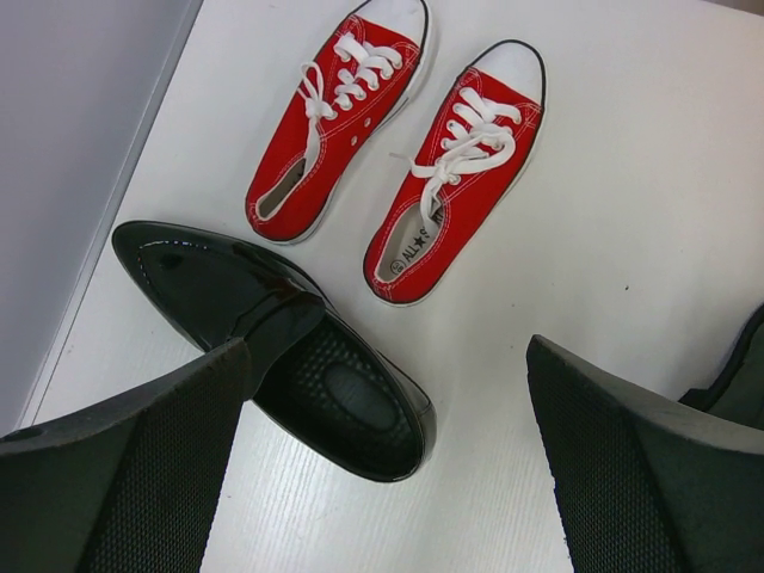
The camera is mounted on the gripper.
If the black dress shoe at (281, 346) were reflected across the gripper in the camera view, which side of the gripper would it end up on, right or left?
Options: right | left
right
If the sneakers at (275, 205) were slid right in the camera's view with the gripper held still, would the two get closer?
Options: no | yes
yes
